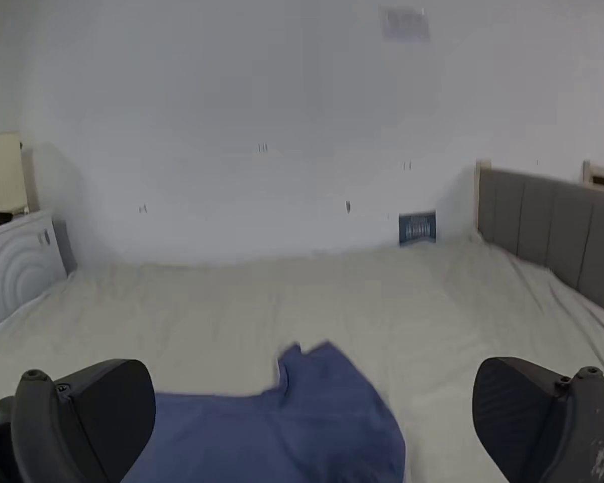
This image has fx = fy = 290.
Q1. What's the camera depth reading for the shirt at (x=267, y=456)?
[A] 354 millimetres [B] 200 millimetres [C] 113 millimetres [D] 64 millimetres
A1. A

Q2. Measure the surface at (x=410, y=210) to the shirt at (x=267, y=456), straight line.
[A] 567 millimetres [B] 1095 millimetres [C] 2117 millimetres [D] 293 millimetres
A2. B

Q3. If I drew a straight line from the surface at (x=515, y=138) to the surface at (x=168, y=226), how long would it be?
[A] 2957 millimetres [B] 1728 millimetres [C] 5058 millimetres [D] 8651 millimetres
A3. B

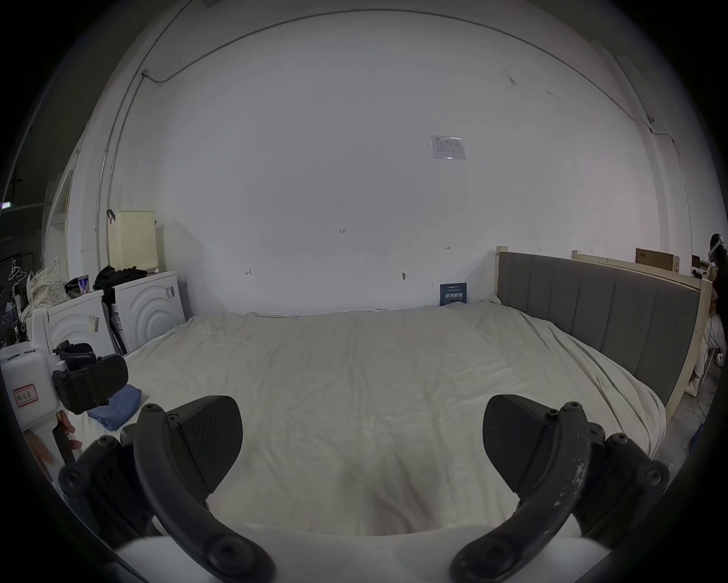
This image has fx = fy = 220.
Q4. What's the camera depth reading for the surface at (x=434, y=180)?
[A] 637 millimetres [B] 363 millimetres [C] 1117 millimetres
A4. C

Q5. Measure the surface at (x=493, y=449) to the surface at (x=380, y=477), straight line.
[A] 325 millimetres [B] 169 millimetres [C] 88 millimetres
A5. A

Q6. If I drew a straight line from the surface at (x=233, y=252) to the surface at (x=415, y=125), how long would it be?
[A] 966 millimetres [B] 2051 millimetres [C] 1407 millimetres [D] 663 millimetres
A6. C

